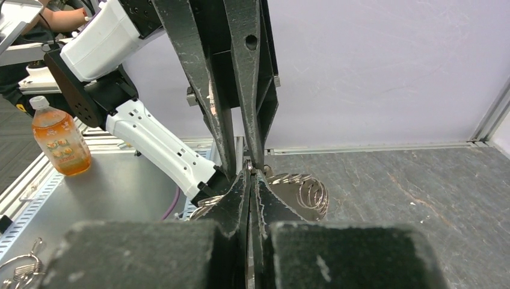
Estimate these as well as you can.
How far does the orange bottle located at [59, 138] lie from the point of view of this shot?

0.602m.

